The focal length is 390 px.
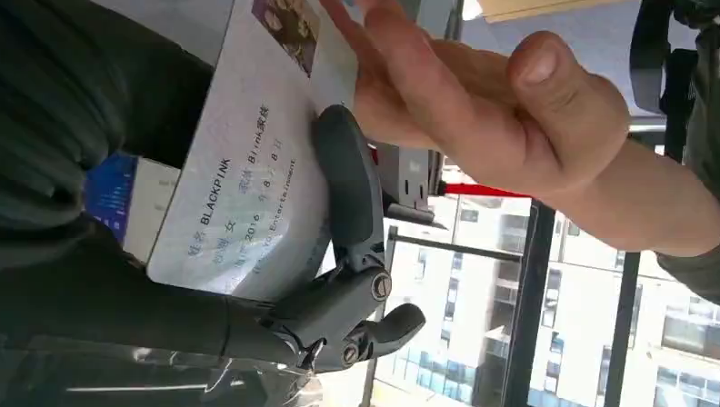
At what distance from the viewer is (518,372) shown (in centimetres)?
310.2

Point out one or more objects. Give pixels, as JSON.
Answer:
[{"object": "white card", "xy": [252, 190]}]

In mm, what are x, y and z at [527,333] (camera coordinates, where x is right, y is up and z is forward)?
(1342, -1046, 3124)

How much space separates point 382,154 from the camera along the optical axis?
1266 millimetres

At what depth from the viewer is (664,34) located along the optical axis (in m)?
0.73

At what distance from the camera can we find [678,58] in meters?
0.90

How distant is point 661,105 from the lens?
90.5cm

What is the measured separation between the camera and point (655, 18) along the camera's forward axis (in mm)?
738

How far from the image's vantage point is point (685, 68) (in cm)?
89.1

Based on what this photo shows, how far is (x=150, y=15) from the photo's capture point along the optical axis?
2383 mm
